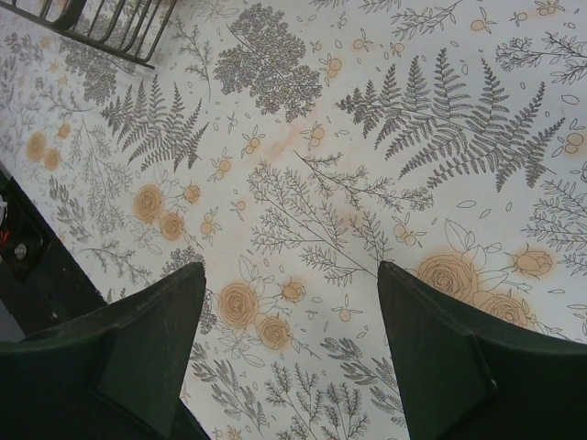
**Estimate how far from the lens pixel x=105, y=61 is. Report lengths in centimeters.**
The depth of pixel x=105, y=61 is 41.9 centimeters.

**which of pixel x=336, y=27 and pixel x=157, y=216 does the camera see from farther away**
For pixel x=336, y=27 versus pixel x=157, y=216, the deeper object is pixel x=157, y=216.

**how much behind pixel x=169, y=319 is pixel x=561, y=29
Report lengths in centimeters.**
The distance from the camera to pixel x=561, y=29 exceeds that to pixel x=169, y=319 by 12.9 centimeters.

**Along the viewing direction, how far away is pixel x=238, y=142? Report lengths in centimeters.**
The estimated depth of pixel x=238, y=142 from the camera is 33.2 centimeters.

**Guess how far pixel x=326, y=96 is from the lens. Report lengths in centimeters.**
The camera's distance to pixel x=326, y=96 comes out to 30.2 centimeters.

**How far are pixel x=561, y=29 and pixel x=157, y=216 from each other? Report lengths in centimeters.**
The Euclidean distance from pixel x=561, y=29 to pixel x=157, y=216 measures 36.2 centimeters.

